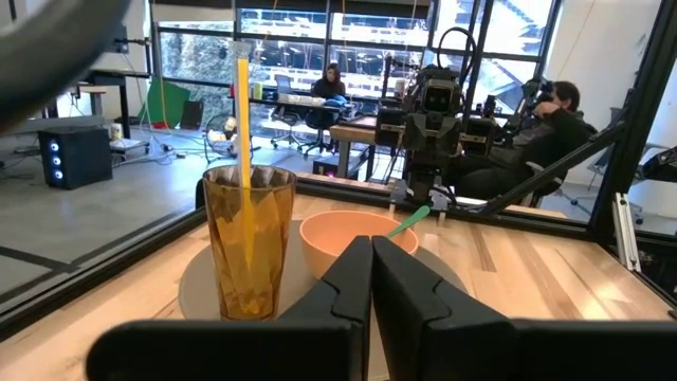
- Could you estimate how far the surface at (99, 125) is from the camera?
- It's 3283 millimeters away.
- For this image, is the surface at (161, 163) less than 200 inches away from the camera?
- Yes.
